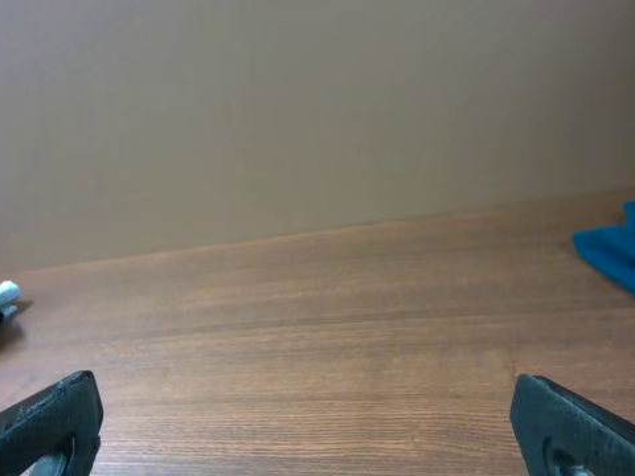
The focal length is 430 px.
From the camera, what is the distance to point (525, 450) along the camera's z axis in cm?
9.1

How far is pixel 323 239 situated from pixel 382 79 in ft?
0.74

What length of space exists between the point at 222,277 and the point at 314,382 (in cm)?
25.3

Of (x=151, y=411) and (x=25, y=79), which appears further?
(x=25, y=79)

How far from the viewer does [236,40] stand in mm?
532

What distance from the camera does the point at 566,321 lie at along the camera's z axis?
362 mm

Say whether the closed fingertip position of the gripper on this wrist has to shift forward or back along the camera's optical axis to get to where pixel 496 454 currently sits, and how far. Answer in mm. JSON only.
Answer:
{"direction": "forward", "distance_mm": 176}

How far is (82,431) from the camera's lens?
0.282 ft

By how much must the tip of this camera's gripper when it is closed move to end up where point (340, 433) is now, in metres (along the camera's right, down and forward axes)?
(0.017, 0.107, 0.216)

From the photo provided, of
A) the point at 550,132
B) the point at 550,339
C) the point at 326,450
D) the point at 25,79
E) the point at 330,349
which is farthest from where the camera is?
the point at 25,79

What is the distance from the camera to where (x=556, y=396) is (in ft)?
0.27

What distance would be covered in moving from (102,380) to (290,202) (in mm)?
330

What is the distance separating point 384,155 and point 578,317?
0.31m

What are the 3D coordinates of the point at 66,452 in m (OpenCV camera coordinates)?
(-0.048, 0.041, 0.081)

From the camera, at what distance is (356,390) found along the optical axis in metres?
0.34

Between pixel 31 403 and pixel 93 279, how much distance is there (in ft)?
2.15

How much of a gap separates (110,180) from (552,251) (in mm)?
610

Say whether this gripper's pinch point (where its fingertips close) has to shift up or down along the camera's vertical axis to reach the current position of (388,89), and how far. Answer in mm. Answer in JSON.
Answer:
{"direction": "up", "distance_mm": 221}

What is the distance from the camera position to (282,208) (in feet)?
2.08

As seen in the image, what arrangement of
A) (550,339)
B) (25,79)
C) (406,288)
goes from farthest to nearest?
1. (25,79)
2. (406,288)
3. (550,339)

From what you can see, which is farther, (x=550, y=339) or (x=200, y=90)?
(x=200, y=90)

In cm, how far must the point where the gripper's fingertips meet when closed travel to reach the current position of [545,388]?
4.7

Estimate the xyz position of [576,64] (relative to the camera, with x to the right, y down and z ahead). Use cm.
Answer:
(30.0, -20.2, 49.3)

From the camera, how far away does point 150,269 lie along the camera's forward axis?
64.6cm

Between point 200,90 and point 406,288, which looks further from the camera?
point 200,90

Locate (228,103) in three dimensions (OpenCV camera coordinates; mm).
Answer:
(-119, -180, 572)

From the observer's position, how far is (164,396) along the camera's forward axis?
1.266 ft
